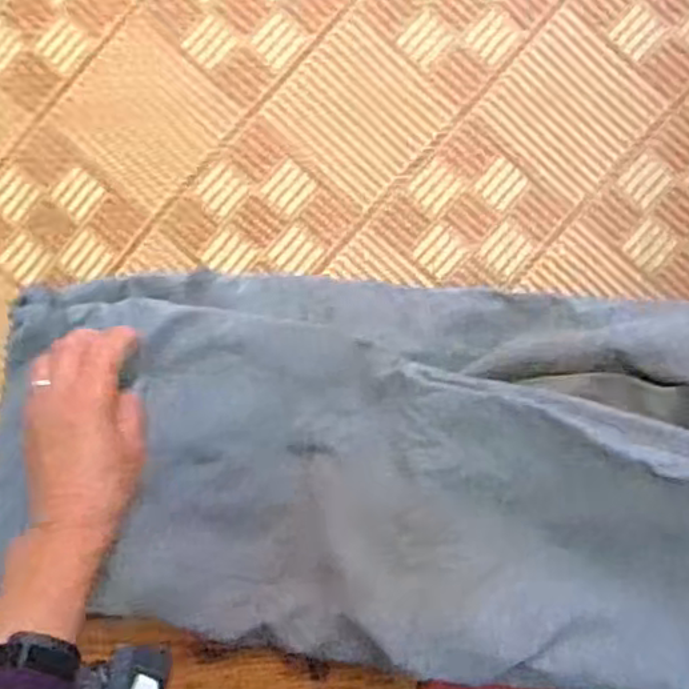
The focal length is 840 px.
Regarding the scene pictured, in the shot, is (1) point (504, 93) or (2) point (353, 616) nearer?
(2) point (353, 616)

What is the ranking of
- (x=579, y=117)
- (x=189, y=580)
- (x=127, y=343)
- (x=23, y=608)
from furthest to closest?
(x=579, y=117) > (x=189, y=580) > (x=127, y=343) > (x=23, y=608)

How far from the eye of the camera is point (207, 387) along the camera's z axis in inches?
22.55

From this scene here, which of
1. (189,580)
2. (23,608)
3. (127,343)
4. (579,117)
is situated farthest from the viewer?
(579,117)

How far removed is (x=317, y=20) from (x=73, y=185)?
20.5 centimetres

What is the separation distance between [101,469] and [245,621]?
6.94 inches

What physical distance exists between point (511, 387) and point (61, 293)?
0.319 metres

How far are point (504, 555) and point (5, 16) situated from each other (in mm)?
503

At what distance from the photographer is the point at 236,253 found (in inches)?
24.22

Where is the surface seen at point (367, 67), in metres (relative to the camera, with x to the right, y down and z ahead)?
(0.017, -0.189, 0.626)

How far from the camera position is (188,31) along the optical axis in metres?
0.629

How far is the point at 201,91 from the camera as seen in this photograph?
2.052 ft

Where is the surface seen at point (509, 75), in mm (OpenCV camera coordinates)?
(117, -184, 623)

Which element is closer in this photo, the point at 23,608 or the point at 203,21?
the point at 23,608

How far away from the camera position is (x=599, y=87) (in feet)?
2.035

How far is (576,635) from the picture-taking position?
0.521 metres

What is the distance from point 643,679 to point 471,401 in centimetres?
21.1

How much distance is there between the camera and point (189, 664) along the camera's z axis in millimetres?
565

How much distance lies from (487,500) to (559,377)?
0.301ft

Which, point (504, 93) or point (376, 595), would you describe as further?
point (504, 93)

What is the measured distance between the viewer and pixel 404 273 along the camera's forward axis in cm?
61.7

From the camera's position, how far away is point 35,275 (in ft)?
2.048

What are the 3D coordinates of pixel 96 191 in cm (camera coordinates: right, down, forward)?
(-17.3, -10.4, 62.4)
